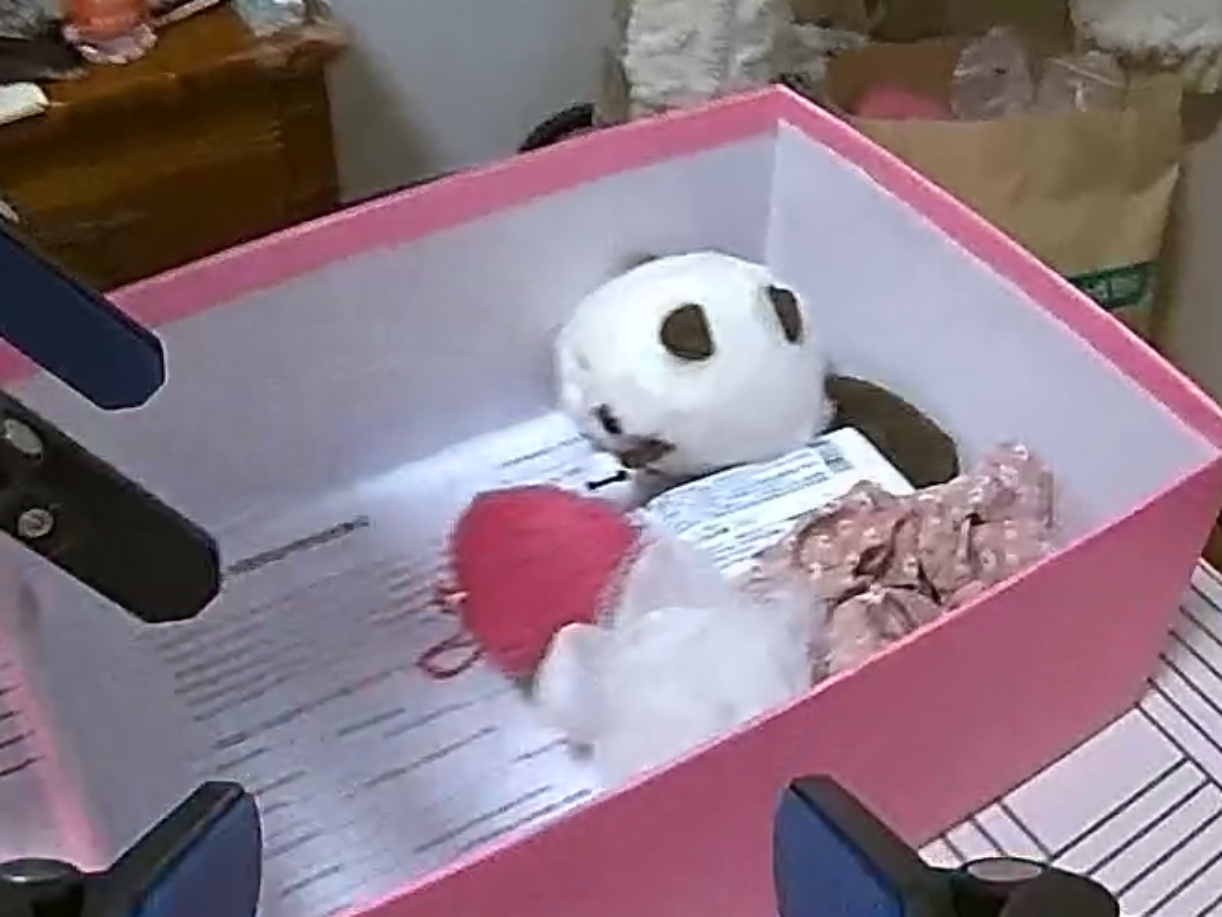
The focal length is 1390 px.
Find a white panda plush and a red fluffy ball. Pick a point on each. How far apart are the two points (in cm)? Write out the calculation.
White panda plush: at (683, 367), depth ≈ 39.3 cm
Red fluffy ball: at (534, 562), depth ≈ 38.1 cm
Gap in the image plane ≈ 7.0 cm
Depth gap = 39.3 - 38.1 = 1.2 cm
Distance = sqrt(gap in the image plane^2 + depth gap^2) = sqrt(7.0^2 + 1.2^2) = 7.1 cm
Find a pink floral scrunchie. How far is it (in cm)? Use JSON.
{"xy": [925, 544], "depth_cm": 37.2}
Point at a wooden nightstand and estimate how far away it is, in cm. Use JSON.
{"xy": [162, 144], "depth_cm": 102.0}
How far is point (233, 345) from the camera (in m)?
0.385
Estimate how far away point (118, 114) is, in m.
0.986
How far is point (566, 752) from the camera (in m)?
0.374
